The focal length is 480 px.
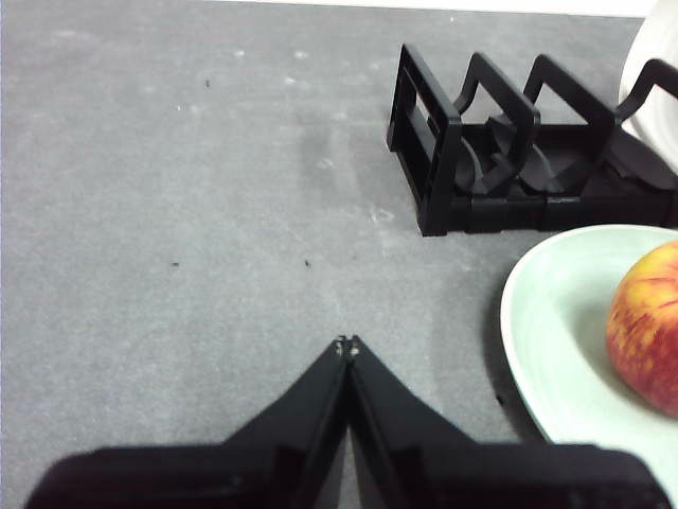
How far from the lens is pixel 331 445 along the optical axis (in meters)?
0.10

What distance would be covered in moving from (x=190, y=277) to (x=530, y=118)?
0.21 meters

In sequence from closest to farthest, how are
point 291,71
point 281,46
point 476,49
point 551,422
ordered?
point 551,422 < point 291,71 < point 281,46 < point 476,49

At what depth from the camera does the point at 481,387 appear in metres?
0.22

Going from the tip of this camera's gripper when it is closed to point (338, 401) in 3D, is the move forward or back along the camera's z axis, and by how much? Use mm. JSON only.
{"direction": "back", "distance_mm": 27}

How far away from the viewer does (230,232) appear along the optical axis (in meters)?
0.29

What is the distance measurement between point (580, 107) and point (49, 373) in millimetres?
328

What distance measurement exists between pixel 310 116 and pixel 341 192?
0.11 metres

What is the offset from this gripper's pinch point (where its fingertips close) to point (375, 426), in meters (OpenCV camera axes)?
(0.005, 0.003, -0.049)

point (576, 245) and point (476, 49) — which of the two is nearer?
point (576, 245)

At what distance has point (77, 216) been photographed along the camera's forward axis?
0.29 metres

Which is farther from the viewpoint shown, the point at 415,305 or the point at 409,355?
the point at 415,305

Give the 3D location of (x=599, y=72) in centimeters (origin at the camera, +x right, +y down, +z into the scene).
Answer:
(28.4, -20.6, 54.4)

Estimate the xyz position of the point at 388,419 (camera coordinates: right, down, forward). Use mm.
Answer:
(7, 29, 86)

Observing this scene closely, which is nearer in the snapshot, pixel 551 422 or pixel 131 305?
pixel 551 422

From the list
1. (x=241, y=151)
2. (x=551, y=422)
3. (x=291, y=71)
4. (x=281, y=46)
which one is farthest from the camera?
(x=281, y=46)

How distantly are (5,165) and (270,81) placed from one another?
23.2 centimetres

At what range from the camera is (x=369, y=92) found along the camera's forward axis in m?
0.46

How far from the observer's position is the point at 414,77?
0.32 m

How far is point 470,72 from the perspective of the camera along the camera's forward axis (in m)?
0.35

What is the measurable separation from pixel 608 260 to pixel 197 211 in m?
0.25

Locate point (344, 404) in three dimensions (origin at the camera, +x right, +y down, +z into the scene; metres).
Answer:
(-0.001, 0.035, 0.113)

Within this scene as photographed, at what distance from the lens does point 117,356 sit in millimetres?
220

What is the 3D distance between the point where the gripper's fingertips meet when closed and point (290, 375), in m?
0.10

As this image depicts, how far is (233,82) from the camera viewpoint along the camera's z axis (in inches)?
17.68

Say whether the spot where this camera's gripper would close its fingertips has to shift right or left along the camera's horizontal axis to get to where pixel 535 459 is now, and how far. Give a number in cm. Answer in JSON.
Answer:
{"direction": "right", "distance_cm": 2.1}

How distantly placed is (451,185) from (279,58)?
0.30 meters
